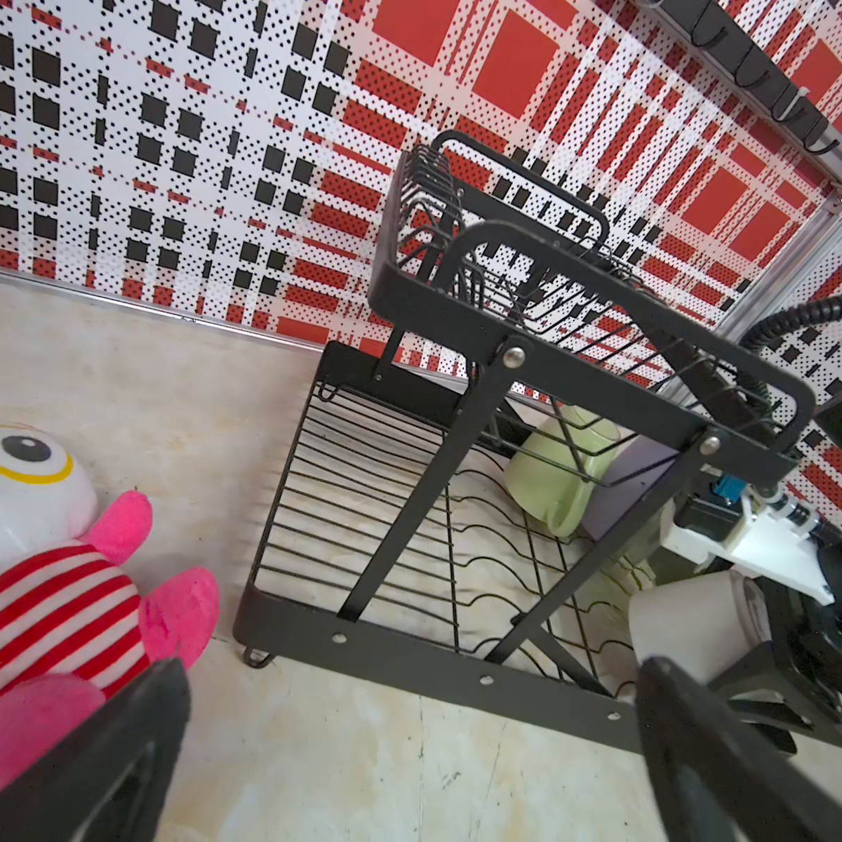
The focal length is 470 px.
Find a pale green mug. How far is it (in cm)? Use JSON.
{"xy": [548, 489], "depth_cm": 46.8}
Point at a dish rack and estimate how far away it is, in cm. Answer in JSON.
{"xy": [454, 586], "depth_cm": 39.4}
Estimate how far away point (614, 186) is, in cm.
60.5
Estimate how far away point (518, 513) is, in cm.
49.7
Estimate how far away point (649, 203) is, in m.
0.631
